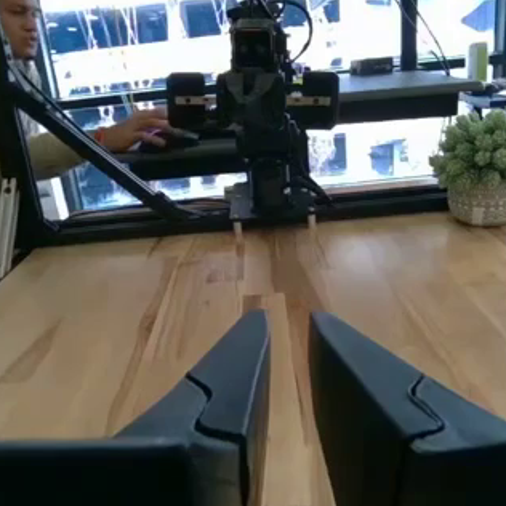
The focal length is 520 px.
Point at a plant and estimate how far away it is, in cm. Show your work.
Position in the image: (493, 148)
Opposite edges: (490, 112), (493, 186)
Apparent size = sqrt((493 - 490)^2 + (186 - 112)^2) = 74 px
Physical size: about 9.4 cm
Depth = focal length * physical size / apparent size = 520 * 9.4 / 74 = 66.1 cm
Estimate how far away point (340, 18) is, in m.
2.608
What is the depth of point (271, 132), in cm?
71.5
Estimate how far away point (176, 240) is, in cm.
73.8
